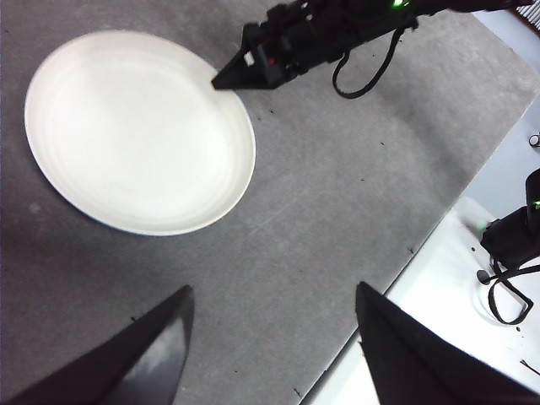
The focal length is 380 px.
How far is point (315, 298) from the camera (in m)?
0.398
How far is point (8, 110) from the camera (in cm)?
37.4
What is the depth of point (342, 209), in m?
0.465
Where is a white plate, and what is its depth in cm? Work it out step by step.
Position in the image: (135, 135)
Endpoints: (36, 72), (242, 195)
Size in the image = √((242 - 36)² + (195 - 72)²) = 240 px
Physical size ≈ 22.9 cm
Depth = focal length × physical size / size in the image = 380 × 22.9 / 240 = 36.3 cm
